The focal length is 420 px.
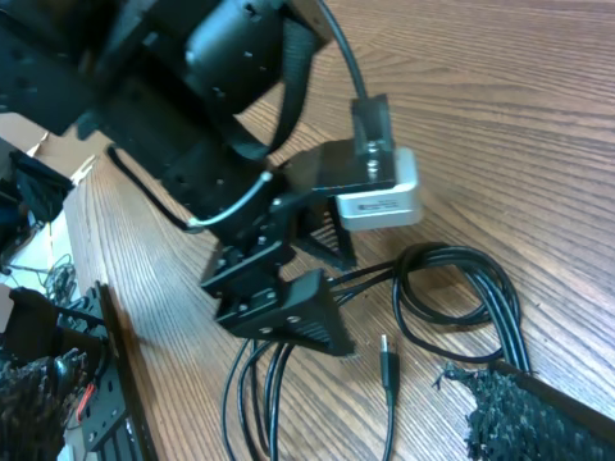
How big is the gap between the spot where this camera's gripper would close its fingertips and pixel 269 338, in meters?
0.161

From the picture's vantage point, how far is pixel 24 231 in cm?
329.7

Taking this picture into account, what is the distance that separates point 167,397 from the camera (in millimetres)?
434

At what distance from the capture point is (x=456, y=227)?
34.4 centimetres

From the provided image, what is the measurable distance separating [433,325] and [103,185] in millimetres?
722

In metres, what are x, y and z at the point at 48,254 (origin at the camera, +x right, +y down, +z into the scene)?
(-1.854, 0.170, 2.838)

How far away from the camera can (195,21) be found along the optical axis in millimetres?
170

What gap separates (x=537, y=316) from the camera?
11.13 inches

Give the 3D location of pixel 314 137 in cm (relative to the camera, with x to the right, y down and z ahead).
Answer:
(0.8, -11.1, 50.0)

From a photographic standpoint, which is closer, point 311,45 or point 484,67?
point 311,45

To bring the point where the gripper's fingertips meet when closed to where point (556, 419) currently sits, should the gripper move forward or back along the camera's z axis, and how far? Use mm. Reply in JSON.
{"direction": "back", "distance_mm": 21}

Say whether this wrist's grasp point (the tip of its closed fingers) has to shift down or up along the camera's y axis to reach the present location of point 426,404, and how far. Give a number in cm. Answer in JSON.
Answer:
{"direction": "down", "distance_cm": 8.6}

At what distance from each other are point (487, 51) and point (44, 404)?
1.485 ft

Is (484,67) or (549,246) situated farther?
(484,67)

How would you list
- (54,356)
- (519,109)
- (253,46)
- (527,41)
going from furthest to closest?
(54,356), (527,41), (519,109), (253,46)

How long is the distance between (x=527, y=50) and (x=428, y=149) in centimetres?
12.2

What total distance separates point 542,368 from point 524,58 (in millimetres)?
271

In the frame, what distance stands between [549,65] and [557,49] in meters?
0.017

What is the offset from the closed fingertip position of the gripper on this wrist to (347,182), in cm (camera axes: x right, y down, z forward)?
(2.7, -5.9, 12.2)

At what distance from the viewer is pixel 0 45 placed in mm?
148

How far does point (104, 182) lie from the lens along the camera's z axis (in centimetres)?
81.0

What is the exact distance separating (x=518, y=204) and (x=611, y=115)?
9.0cm

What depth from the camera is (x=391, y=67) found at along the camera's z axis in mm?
480

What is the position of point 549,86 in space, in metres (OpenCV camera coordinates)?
(0.200, -0.120, 0.358)

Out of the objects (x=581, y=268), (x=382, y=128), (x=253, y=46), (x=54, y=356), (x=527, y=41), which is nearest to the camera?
(x=253, y=46)

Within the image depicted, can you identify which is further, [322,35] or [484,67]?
[484,67]

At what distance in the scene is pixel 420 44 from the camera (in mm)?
471
